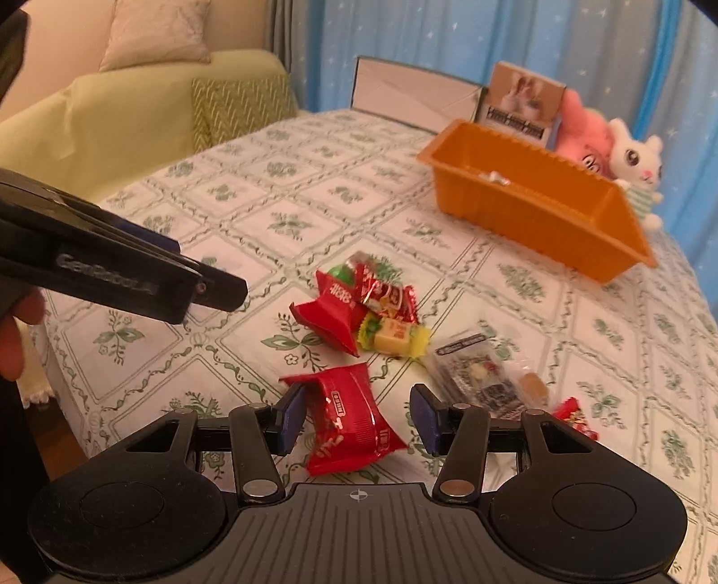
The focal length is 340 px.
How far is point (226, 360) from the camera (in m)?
0.191
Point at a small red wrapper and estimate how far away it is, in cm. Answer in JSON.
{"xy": [352, 436], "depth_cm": 12.3}
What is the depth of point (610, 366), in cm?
21.9
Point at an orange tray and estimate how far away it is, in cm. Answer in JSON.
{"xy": [594, 218], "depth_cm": 38.9}
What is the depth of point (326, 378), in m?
0.136
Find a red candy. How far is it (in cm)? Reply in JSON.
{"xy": [332, 315], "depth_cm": 18.9}
